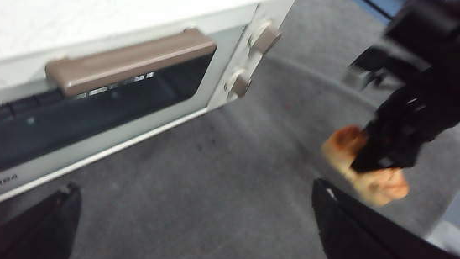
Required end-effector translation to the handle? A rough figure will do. 47 millimetres to the left, 2 millimetres up, 163 millimetres forward
